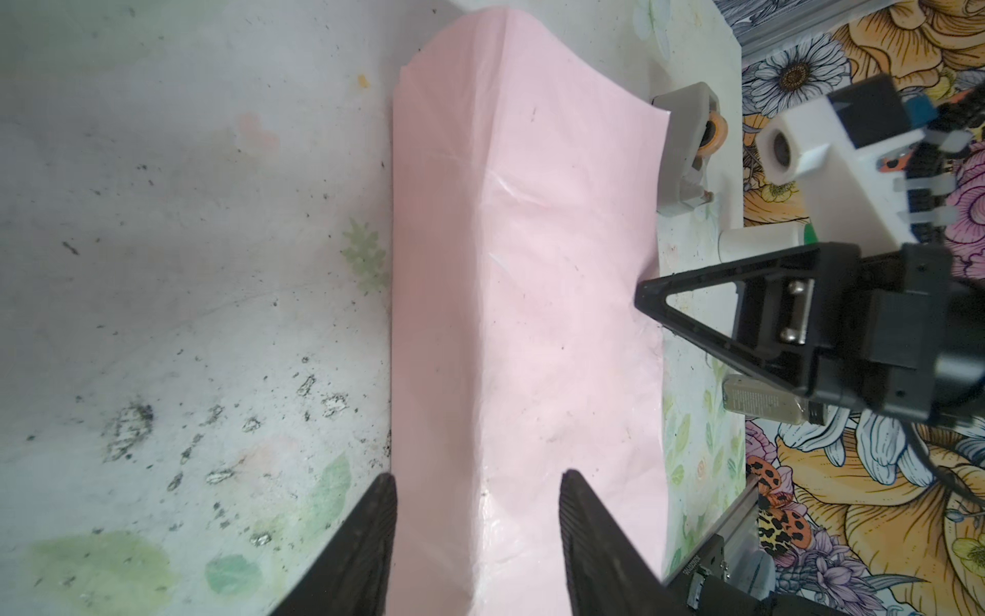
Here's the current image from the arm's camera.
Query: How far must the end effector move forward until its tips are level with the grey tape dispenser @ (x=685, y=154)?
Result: For the fingertips to be even with the grey tape dispenser @ (x=685, y=154), the arm must advance 0.313 m.
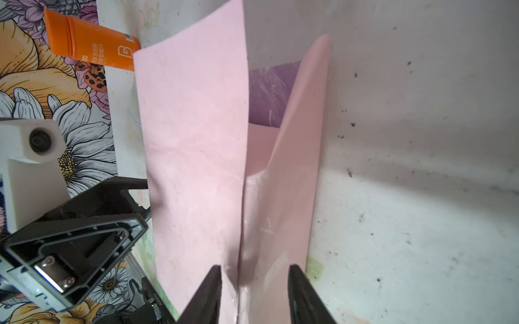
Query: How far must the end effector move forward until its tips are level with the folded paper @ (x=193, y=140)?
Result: For the fingertips to be even with the folded paper @ (x=193, y=140), the arm must advance 0.029 m.
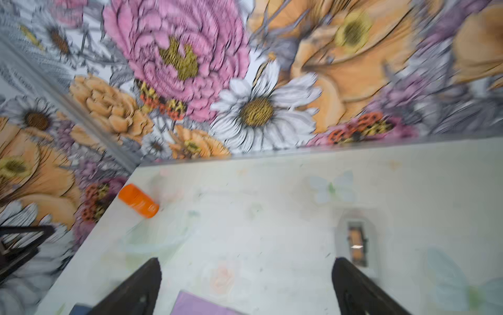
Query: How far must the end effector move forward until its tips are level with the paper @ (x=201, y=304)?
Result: For the fingertips to be even with the paper @ (x=201, y=304), the arm must advance 0.141 m.
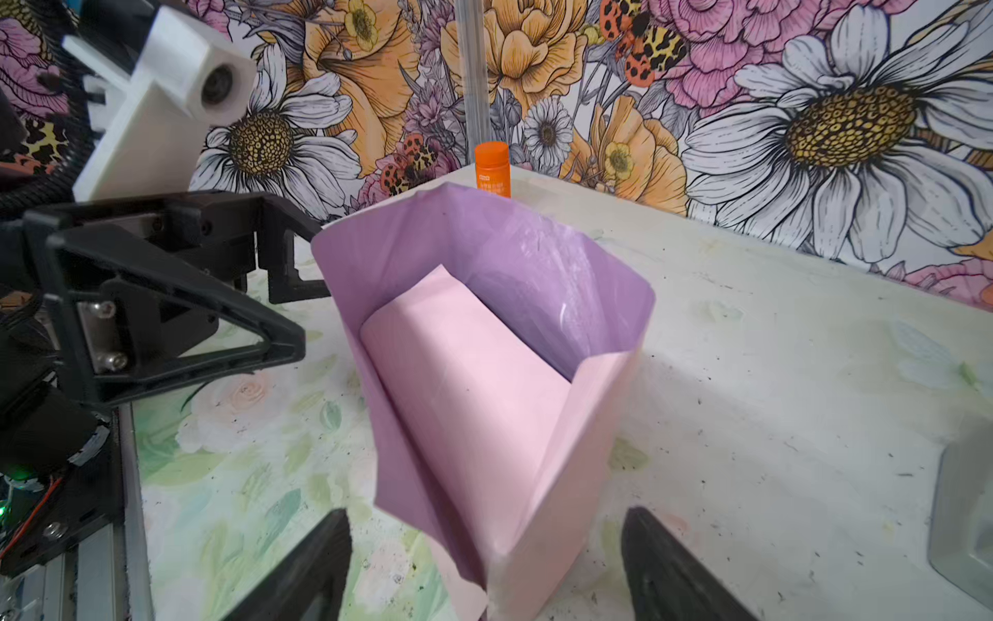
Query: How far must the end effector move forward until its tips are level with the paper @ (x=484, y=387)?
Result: For the fingertips to be even with the paper @ (x=484, y=387), the arm must advance 0.068 m.
